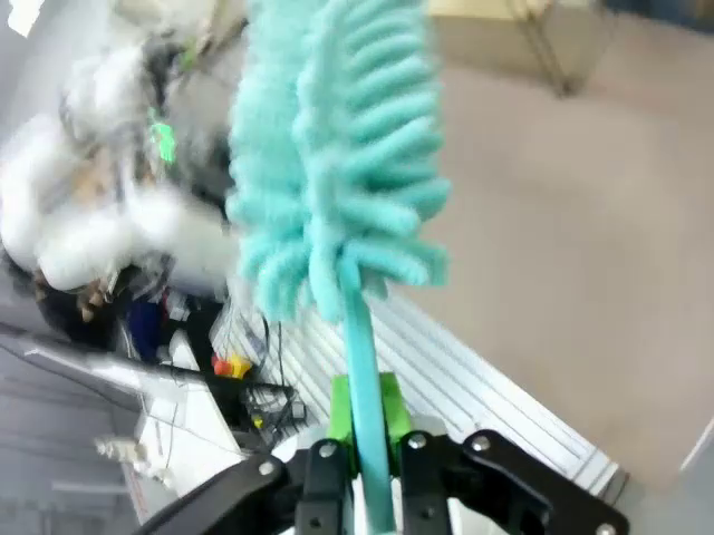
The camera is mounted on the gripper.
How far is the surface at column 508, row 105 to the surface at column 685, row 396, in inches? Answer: 19.1 in.
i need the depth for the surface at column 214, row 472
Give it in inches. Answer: 33.5 in.
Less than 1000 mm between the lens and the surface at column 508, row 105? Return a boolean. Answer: True
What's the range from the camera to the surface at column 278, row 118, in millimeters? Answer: 147 mm.
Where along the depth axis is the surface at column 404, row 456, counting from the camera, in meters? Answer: 0.110 m.
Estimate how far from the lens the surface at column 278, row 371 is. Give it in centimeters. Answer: 96.7 cm.
